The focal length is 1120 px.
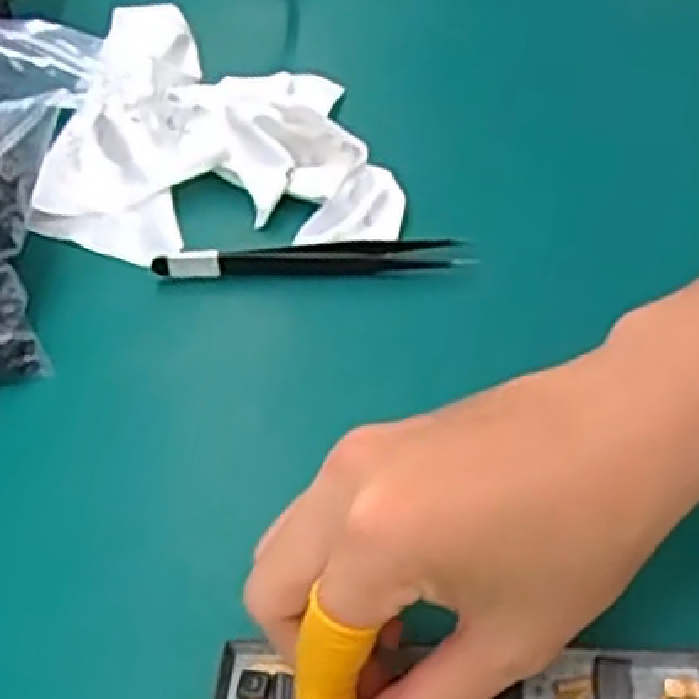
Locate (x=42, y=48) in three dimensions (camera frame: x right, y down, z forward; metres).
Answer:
(-0.125, -0.123, 0.470)

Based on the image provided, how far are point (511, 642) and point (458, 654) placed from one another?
15 mm

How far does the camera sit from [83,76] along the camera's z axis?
0.47 m

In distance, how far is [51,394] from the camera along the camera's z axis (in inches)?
16.56

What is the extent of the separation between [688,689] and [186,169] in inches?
11.76

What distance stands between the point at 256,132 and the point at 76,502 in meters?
0.17

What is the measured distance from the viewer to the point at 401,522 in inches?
10.08

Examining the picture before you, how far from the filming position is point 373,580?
0.26 m

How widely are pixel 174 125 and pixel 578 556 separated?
30.4 cm

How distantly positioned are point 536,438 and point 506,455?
0.033 feet

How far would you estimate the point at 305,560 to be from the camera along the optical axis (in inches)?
11.05

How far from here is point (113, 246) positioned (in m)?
0.47

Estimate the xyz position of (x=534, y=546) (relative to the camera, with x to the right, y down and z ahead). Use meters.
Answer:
(0.044, 0.047, 0.261)

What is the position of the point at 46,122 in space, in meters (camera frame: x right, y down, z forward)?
(-0.119, -0.089, 0.450)

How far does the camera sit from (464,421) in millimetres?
272

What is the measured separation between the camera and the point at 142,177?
48.9cm

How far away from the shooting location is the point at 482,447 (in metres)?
0.26
